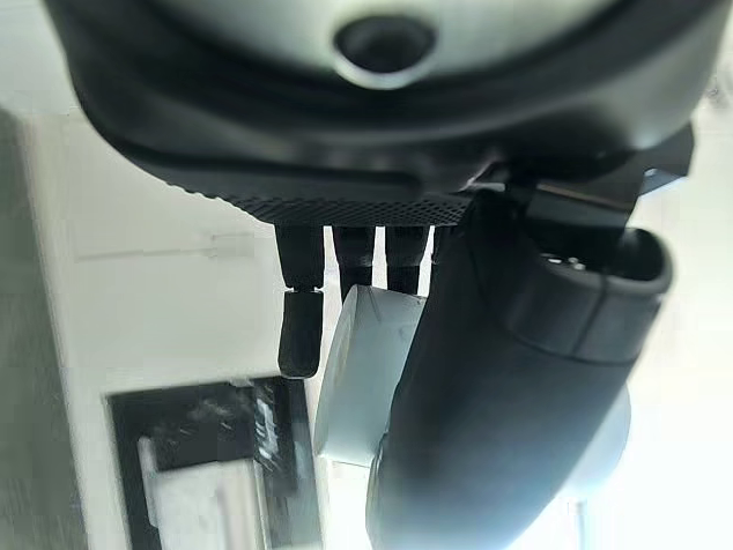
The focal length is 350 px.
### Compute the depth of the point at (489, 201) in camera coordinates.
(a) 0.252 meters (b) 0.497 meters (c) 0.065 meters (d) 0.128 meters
c

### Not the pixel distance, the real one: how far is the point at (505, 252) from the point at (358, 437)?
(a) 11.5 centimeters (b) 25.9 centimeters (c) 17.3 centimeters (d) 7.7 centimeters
d

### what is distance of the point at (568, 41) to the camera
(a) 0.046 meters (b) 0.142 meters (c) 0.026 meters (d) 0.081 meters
a

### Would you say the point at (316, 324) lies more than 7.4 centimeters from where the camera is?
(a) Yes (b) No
a

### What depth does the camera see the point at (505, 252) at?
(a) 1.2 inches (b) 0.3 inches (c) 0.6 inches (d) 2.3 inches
d

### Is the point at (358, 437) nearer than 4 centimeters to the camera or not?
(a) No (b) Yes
a

